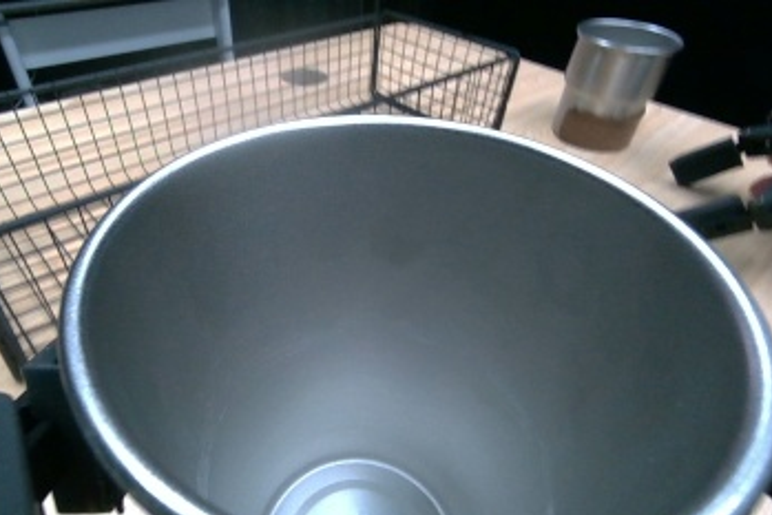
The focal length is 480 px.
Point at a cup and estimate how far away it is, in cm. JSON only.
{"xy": [624, 49], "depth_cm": 35.7}
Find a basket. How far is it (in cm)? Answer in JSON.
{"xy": [122, 124], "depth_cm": 41.3}
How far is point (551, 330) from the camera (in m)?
0.09
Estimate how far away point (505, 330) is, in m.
0.10
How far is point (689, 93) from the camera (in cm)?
96.4
